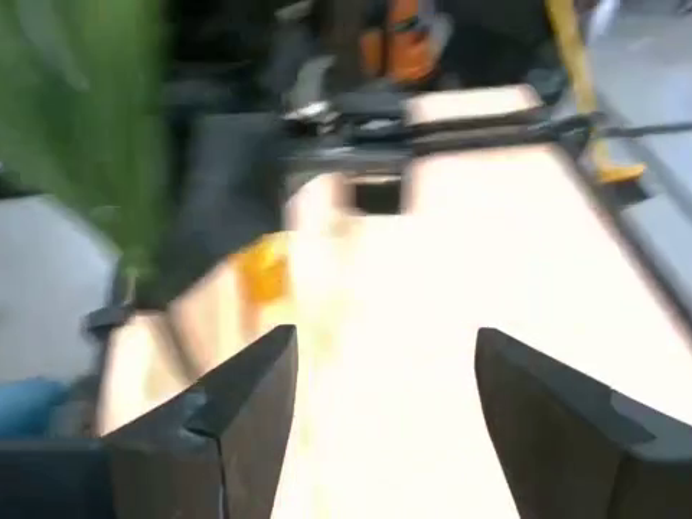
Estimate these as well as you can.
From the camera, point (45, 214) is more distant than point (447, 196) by 47.5 inches.
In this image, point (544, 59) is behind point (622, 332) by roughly 64.9 inches.
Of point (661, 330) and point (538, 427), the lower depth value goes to point (538, 427).
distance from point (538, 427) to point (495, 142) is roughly 32.3 inches
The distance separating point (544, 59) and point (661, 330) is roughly 80.2 inches.
